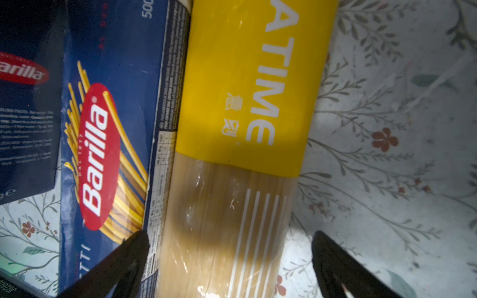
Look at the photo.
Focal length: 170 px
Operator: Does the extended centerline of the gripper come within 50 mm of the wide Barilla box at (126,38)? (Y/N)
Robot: N
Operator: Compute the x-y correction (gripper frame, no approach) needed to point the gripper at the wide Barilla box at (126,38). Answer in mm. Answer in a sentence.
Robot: Move the gripper 54 mm to the left and 95 mm up.
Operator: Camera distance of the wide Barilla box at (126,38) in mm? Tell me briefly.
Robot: Depth: 90 mm.
